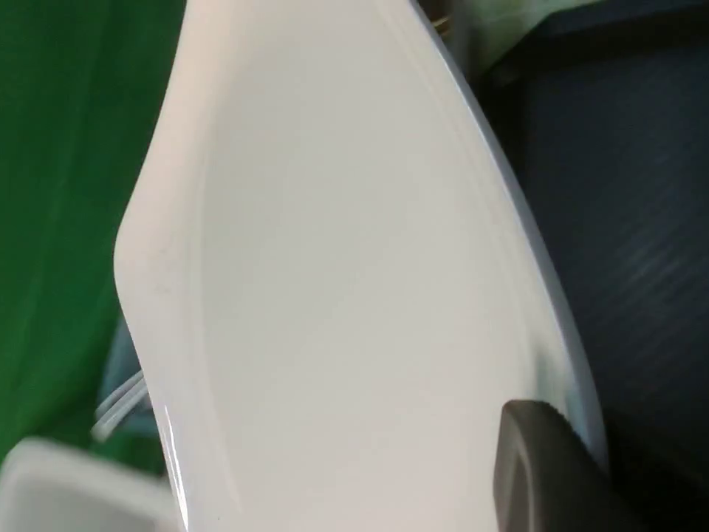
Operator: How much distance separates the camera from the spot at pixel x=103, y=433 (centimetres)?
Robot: 58.7 centimetres
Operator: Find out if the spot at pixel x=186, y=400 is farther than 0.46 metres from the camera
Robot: no
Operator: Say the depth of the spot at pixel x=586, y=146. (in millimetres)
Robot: 520 millimetres
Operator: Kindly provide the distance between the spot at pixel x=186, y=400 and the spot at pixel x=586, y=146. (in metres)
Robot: 0.377 metres
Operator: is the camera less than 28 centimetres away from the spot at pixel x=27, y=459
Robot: no
